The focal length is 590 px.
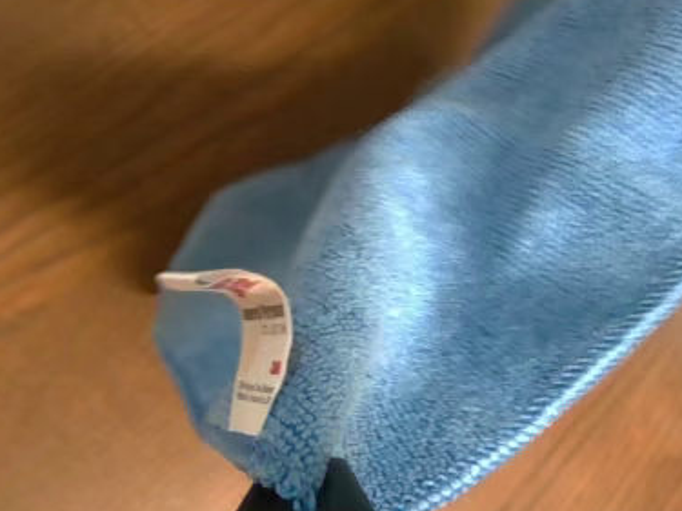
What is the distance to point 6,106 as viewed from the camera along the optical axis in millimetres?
308

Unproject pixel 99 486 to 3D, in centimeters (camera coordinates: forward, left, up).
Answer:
(28.4, 12.2, -11.6)

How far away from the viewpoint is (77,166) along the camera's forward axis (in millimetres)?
313

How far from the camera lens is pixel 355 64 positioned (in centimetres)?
37.5

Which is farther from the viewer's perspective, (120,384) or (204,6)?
(204,6)

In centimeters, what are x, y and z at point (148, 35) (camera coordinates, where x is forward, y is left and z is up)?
(33.9, 11.2, 12.7)

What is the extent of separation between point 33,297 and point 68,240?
0.03m

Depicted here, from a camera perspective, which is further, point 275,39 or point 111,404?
point 275,39

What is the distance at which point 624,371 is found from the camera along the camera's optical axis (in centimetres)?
38.8

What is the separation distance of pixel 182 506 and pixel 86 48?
25.6 centimetres

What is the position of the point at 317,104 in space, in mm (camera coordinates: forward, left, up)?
(361, 15, 91)

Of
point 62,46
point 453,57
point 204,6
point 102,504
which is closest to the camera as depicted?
point 102,504

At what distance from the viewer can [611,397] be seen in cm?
38.1

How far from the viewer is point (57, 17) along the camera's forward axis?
1.070 feet

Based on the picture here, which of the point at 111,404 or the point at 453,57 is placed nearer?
the point at 111,404

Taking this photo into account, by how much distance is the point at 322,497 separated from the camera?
3.00 inches

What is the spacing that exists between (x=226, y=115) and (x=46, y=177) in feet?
0.35

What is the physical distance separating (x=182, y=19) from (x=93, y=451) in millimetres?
248

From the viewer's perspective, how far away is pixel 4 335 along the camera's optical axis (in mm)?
285

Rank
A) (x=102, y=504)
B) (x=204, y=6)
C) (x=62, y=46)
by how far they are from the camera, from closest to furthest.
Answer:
(x=102, y=504)
(x=62, y=46)
(x=204, y=6)

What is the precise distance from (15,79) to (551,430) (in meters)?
0.37

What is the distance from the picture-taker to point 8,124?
1.007 ft

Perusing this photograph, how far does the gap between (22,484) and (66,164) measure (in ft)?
0.55
